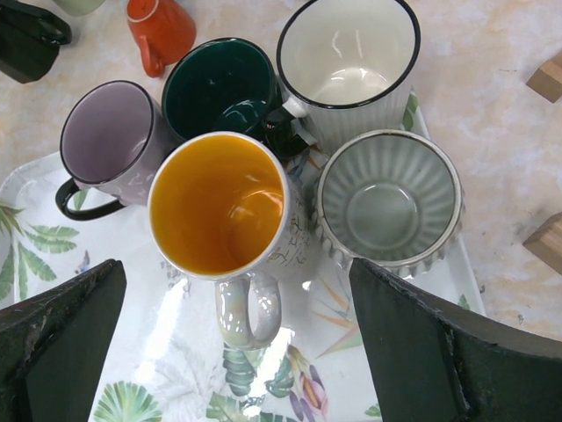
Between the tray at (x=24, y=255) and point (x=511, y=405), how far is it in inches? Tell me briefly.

About 18 inches, straight-line.

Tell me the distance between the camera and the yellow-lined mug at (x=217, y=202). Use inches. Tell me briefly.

12 inches.

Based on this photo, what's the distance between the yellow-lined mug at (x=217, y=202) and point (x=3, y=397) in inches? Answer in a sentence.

The distance is about 9 inches.

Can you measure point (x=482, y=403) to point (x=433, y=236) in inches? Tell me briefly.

Best guess: 9 inches.

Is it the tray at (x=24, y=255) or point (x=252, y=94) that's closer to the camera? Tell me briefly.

Point (x=252, y=94), I think.

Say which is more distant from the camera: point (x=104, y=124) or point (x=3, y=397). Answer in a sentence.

I think point (x=104, y=124).

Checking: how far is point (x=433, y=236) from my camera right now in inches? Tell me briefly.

Somewhere near 11 inches.

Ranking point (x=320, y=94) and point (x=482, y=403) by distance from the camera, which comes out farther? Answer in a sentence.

My answer is point (x=320, y=94).

